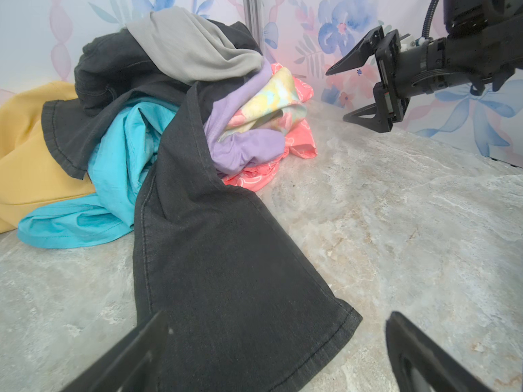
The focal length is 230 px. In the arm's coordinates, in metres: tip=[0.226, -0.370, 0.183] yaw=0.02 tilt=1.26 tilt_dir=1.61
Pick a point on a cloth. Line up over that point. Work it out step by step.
Cloth: at (184, 42)
Going straight down, the gripper lands at: (285, 390)
Offset right in the image ≈ -0.121 m
Offset up in the image ≈ 0.329 m
Image right, in the arm's axes = (cos(yaw), sin(yaw)) = (cos(0.02), sin(0.02)) = (1.000, 0.020)
Image up, in the arm's axes = (-sin(yaw), cos(yaw)) = (-0.020, 1.000)
Move = offset right × image right + offset up × image up = -0.121 × (1.000, 0.020) + 0.329 × (-0.020, 1.000) = (-0.128, 0.327) m
New position = tip + move = (0.226, -0.370) + (-0.128, 0.327) = (0.098, -0.043) m
Length of the move = √((-0.128)² + 0.327²) = 0.351 m
Lined up already (within 0.02 m)? 0.351 ≥ 0.02, so no
